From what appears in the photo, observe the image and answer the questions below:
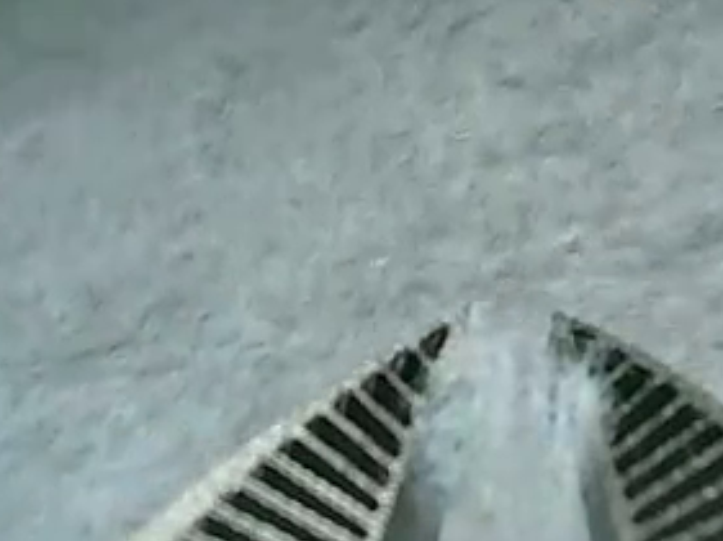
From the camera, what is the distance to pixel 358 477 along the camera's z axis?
0.109 metres

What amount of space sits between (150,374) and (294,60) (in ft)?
0.300

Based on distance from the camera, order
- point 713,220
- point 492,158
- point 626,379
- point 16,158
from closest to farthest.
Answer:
1. point 626,379
2. point 713,220
3. point 492,158
4. point 16,158

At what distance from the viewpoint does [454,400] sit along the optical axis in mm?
122

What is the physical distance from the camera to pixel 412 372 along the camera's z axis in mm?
125

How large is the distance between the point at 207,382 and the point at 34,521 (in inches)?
1.80

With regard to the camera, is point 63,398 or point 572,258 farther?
point 63,398

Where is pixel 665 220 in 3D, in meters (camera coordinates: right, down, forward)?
(0.065, -0.010, 0.245)

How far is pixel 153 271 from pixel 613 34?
0.127 metres

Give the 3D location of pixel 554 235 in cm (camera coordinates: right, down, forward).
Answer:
(4.2, -0.7, 25.4)

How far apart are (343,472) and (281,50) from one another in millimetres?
224

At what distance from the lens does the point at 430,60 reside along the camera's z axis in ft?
0.968

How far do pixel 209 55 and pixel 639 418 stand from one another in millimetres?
240

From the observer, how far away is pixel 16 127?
343 mm

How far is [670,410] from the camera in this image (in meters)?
0.110

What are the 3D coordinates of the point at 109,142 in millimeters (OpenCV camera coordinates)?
(-67, -35, 325)

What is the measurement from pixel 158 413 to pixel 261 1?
0.124m

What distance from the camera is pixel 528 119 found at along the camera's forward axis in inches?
10.75

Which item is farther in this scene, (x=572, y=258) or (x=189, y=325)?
(x=189, y=325)

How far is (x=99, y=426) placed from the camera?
278 millimetres

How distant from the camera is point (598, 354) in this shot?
12.0 cm

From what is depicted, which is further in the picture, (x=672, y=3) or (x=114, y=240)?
(x=114, y=240)

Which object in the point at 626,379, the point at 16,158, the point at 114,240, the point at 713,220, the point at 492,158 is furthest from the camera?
the point at 16,158
